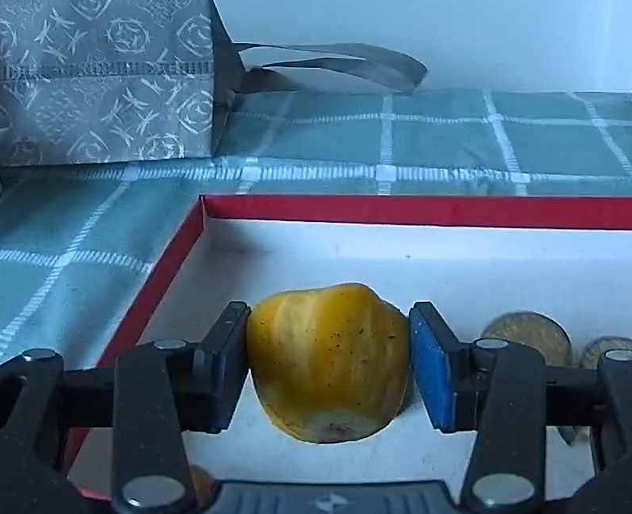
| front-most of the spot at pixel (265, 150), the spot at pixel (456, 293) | spot at pixel (456, 293) |
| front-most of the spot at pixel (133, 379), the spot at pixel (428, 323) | spot at pixel (133, 379) |
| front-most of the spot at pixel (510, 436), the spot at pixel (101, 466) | spot at pixel (510, 436) |
